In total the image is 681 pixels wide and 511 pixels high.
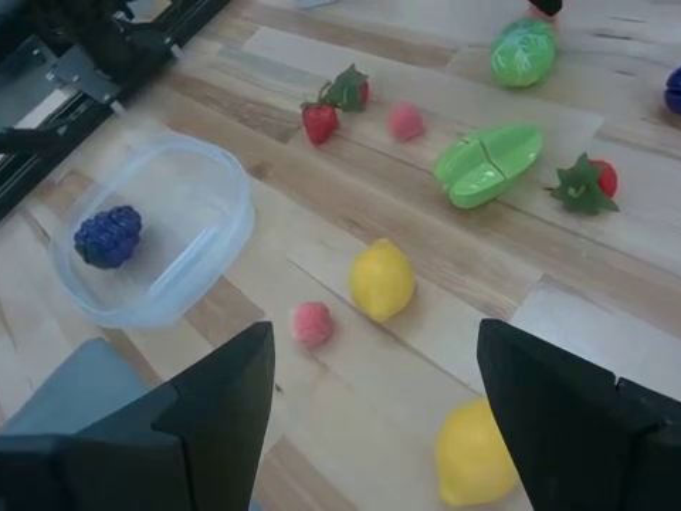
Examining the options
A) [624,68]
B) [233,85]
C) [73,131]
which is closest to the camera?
[624,68]

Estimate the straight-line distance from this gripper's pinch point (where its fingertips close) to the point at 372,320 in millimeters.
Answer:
209

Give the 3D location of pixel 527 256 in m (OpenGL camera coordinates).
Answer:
(0.122, -0.001, -0.302)

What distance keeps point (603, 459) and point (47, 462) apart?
0.067 m

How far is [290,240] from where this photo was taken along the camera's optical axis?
1.238ft

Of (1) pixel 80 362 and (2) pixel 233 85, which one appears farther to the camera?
(2) pixel 233 85

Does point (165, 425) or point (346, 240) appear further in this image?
point (346, 240)

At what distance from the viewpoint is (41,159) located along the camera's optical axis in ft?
1.826

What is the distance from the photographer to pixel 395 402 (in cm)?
28.3

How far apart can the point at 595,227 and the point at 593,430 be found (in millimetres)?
266

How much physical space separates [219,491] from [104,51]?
63.0 centimetres

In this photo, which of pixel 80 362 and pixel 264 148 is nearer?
pixel 80 362

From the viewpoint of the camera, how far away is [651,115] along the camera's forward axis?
323 millimetres

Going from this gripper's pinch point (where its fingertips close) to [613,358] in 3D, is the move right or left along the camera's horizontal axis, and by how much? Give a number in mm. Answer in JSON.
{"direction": "right", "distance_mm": 142}

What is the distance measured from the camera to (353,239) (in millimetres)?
357

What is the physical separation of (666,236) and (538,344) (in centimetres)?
24.7

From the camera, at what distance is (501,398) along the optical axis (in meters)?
0.094

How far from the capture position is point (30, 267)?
0.482 meters

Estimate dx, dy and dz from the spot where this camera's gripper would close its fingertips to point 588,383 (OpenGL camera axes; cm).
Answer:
(2.9, -0.1, 3.7)

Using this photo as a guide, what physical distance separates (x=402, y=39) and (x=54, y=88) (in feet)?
1.759

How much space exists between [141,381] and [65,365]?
7.1 cm

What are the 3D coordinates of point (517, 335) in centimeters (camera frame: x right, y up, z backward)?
(3.6, -1.6, -9.5)

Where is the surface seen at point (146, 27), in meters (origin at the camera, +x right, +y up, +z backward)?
(-0.256, 0.301, -0.604)

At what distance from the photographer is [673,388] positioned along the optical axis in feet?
0.784

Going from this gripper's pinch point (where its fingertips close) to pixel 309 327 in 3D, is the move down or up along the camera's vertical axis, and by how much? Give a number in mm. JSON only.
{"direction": "down", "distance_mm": 28}

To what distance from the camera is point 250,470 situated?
0.085 m

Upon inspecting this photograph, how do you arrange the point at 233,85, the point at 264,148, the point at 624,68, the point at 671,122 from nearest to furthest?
1. the point at 671,122
2. the point at 624,68
3. the point at 264,148
4. the point at 233,85
